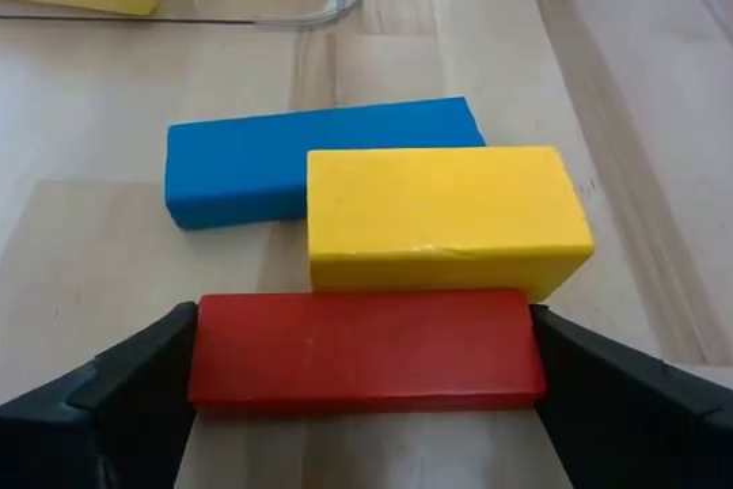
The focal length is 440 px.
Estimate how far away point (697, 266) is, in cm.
10.7
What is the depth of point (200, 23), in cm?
14.8
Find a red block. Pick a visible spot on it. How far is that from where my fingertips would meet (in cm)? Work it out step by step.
Where the fingertips would meet: at (367, 325), depth ≈ 11.0 cm
Red block: at (360, 351), depth ≈ 9.0 cm
Ahead = object depth − fingertip depth = 9.0 − 11.0 = -2.0 cm
Right of the fingertips ≈ -0.3 cm
Down from the fingertips ≈ 0.2 cm
Straight-line distance = √(ahead² + right² + down²) = √((-2.0)² + (-0.3)² + 0.2²) = 2.0 cm
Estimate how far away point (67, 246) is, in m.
0.107
